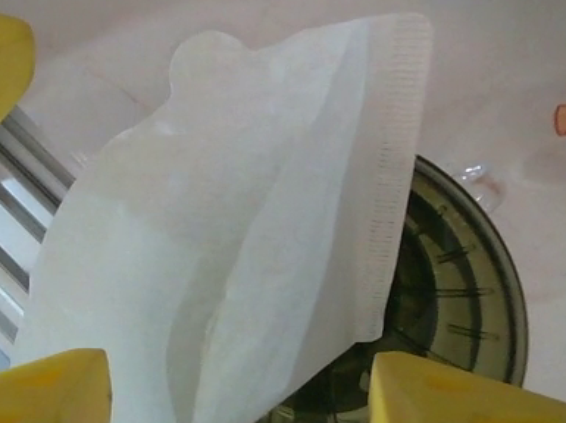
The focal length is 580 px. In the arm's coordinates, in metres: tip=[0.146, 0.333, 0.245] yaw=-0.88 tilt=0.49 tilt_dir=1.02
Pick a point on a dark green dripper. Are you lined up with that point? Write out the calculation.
Dark green dripper: at (456, 303)
Spot straight below the gripper: (309, 231)
Gap right in the image ≈ 0.049 m
Gap up in the image ≈ -0.002 m
Image right, in the arm's axes = (cos(yaw), sin(yaw)) = (cos(-0.88), sin(-0.88)) = (0.637, -0.771)
Image up, in the arm's axes = (-sin(yaw), cos(yaw)) = (0.771, 0.637)
Move = gap right · image right + gap up · image up = 0.049 · (0.637, -0.771) + (-0.002) · (0.771, 0.637) = (0.030, -0.039) m
Target = tip + move = (0.146, 0.333) + (0.030, -0.039) = (0.176, 0.294) m
Distance to move = √(0.030² + (-0.039)²) = 0.049 m
Lined up (within 0.02 m)? 0.049 ≥ 0.02, so no
